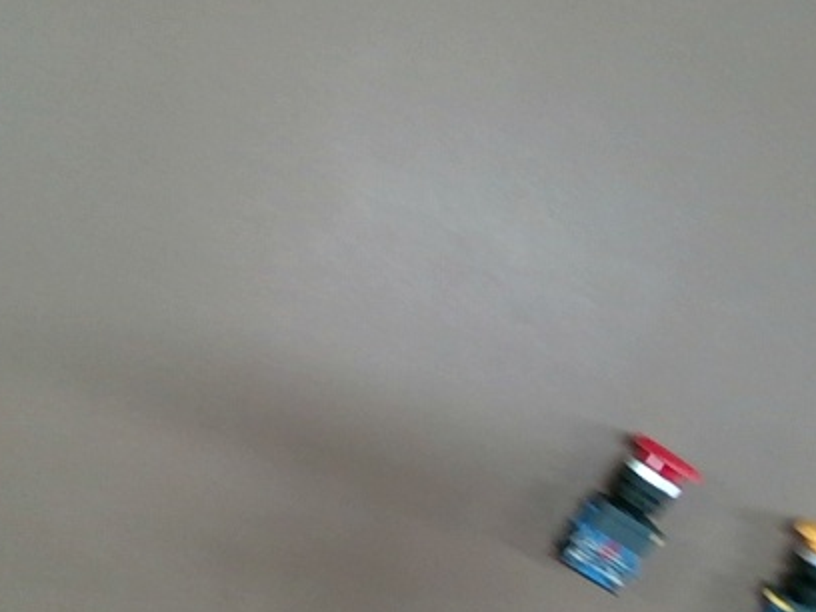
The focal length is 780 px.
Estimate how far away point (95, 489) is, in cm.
43.4
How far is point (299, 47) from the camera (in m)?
0.399
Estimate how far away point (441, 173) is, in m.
0.404
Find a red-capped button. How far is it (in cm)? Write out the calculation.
Pixel: (651, 453)
Endpoints: (632, 441), (692, 481)
Size in the image = √((692 - 632)² + (481 - 441)²) = 72 px
Real size ≈ 3.6 cm
Distance = focal length · real size / size in the image = 780 · 3.6 / 72 = 39.0 cm
